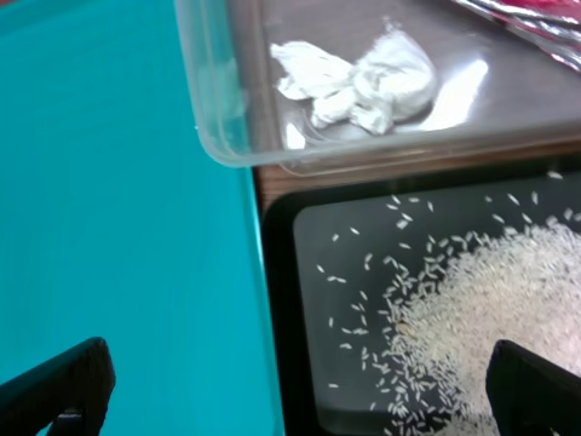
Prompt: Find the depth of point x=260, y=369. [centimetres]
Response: The camera is 29.5 cm from point x=260, y=369.

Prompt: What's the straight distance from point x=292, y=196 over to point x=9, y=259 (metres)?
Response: Roughly 0.287 m in a straight line.

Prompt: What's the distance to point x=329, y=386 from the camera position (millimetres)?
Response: 281 mm from the camera.

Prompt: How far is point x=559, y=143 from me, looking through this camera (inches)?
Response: Its depth is about 9.2 in.

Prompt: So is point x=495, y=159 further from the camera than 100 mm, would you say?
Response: yes

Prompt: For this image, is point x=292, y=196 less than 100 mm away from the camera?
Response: no

